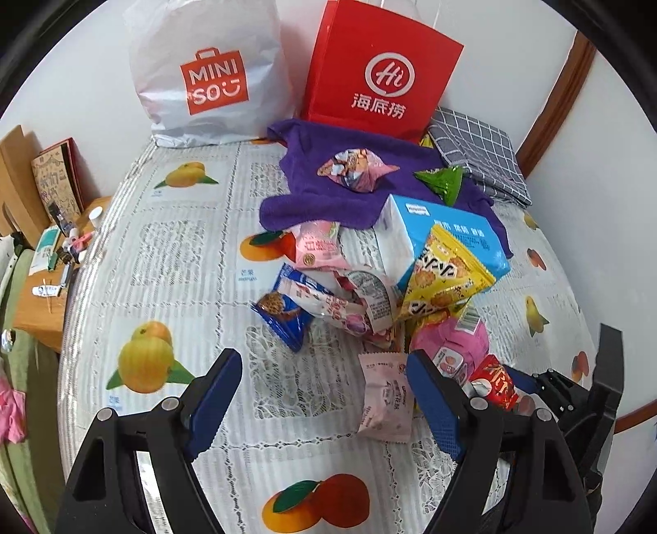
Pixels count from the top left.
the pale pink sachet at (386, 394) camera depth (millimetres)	171
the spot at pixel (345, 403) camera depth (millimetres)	182
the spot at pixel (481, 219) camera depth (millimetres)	272
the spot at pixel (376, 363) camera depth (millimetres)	190
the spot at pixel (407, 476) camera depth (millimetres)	156
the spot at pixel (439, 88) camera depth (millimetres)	305
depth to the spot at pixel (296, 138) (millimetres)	317
